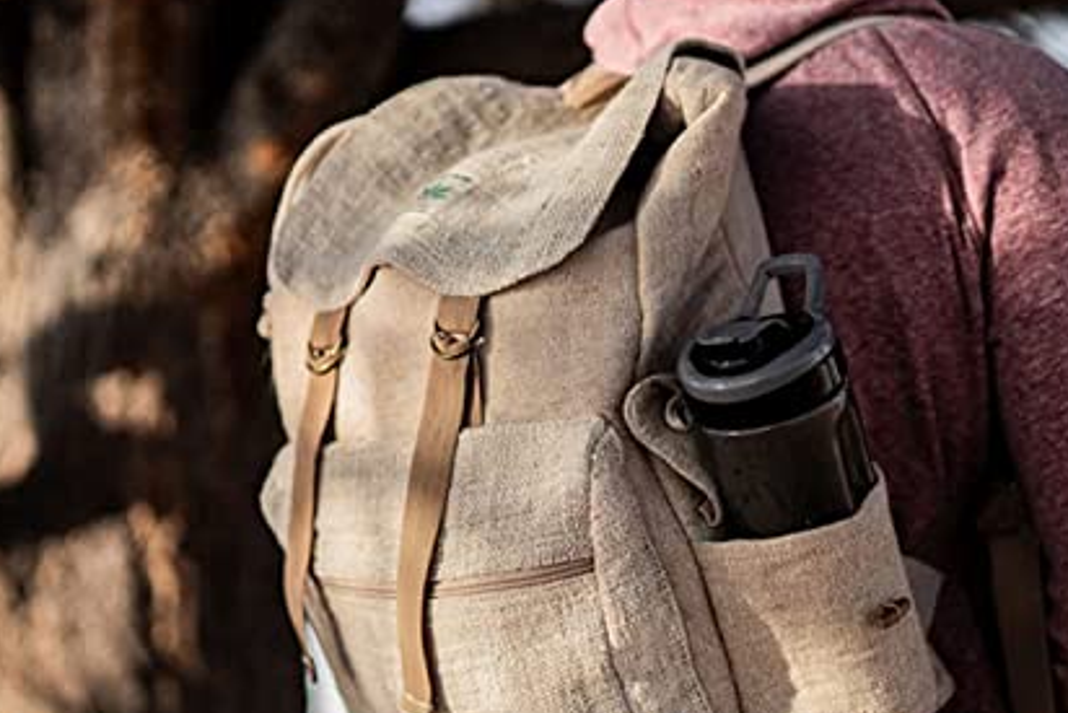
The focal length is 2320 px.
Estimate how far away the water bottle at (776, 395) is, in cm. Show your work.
Edge pixels: (764, 262), (832, 524)
Actual size ~ 13.8 cm
Apparent size = sqrt((832 - 764)**2 + (524 - 262)**2) = 271 px
Depth = focal length * actual size / apparent size = 2320 * 13.8 / 271 = 118.1 cm
